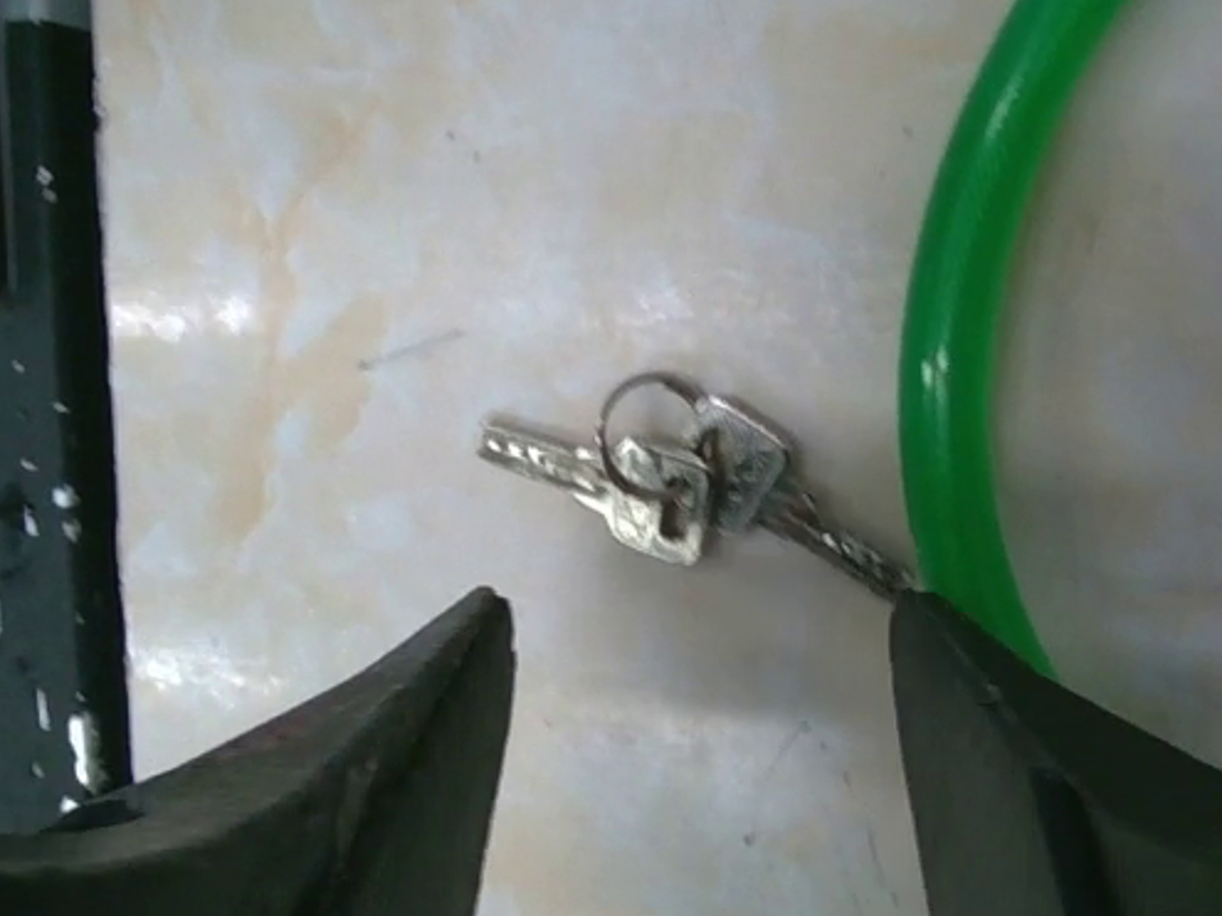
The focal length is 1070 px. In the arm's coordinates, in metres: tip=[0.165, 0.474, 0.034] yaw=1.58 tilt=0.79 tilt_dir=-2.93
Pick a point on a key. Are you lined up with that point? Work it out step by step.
Key: at (662, 527)
Spot straight below the gripper: (735, 582)
Gap right in the picture ≈ -0.011 m
Gap up in the picture ≈ 0.008 m
Picture right, in the arm's axes = (cos(yaw), sin(yaw)) = (cos(1.58), sin(1.58)) = (-0.009, 1.000)
Picture up, in the arm's axes = (-sin(yaw), cos(yaw)) = (-1.000, -0.009)
Move = gap right · picture right + gap up · picture up = -0.011 · (-0.009, 1.000) + 0.008 · (-1.000, -0.009) = (-0.008, -0.011) m
Target = tip + move = (0.165, 0.474) + (-0.008, -0.011) = (0.157, 0.463) m
Distance to move = √((-0.008)² + (-0.011)²) = 0.014 m
Lined up (within 0.02 m)? 0.014 < 0.02, so yes
